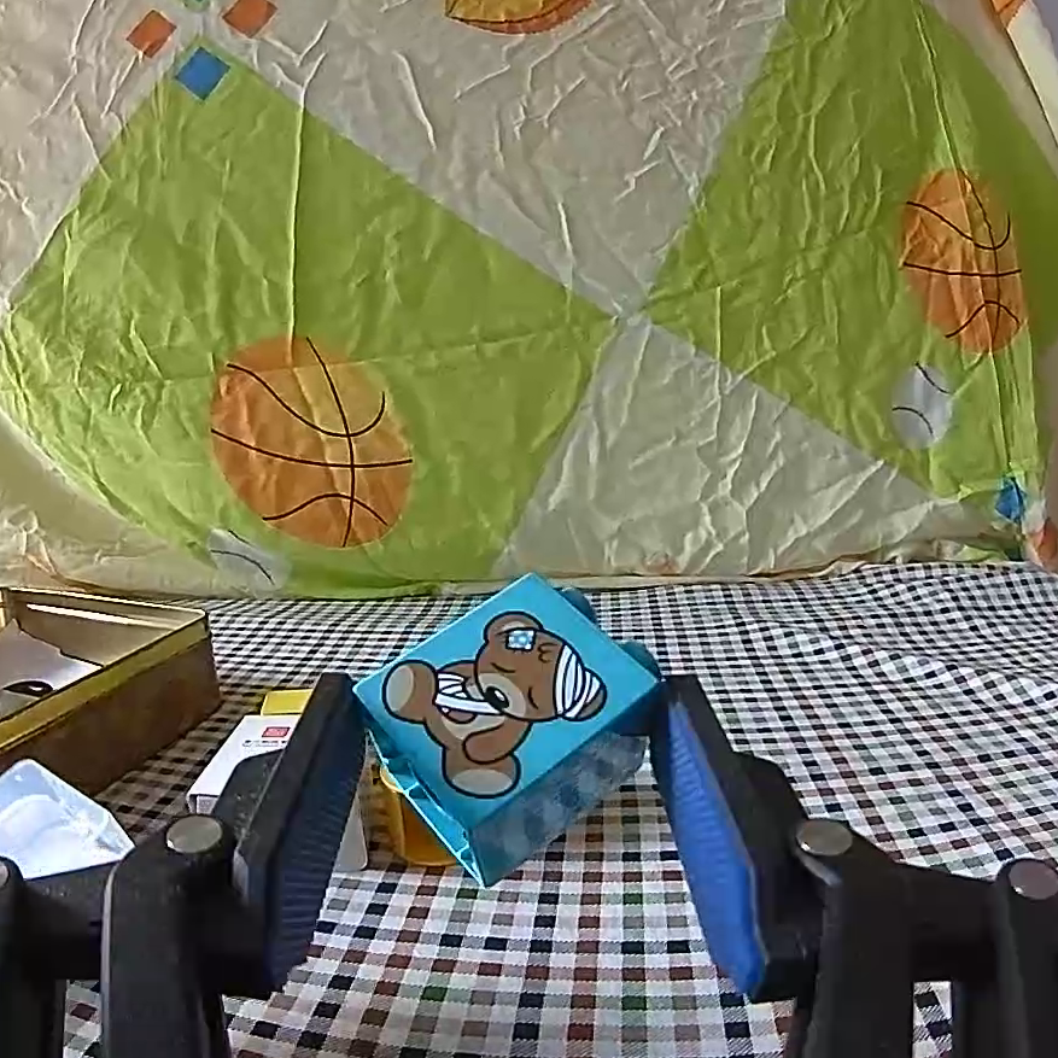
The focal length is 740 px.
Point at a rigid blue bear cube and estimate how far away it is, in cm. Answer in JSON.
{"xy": [510, 717], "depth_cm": 10.6}
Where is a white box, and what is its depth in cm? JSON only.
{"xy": [256, 734], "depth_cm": 28.8}
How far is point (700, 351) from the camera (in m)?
0.524
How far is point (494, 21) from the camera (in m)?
0.489
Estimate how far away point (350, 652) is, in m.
0.460
